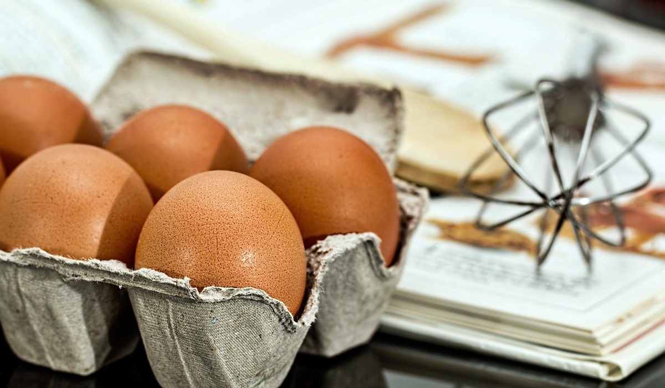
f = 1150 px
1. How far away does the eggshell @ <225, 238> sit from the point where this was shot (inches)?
11.6 inches
